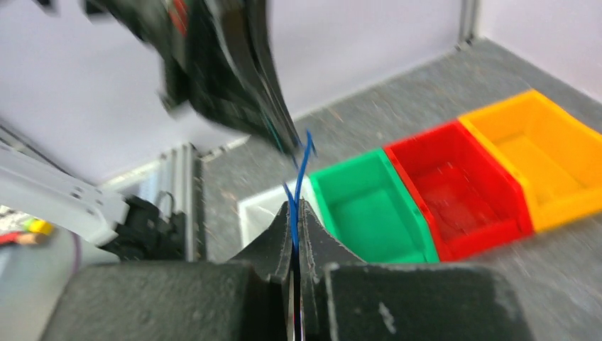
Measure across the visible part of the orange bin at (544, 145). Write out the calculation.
True size ≈ 18.3 cm
Opposite edges: (510, 99), (589, 213)
Size in the image = sqrt((589 - 510)^2 + (213 - 99)^2) = 139 px
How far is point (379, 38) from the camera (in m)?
0.70
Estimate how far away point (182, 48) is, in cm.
18.7
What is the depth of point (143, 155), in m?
0.76
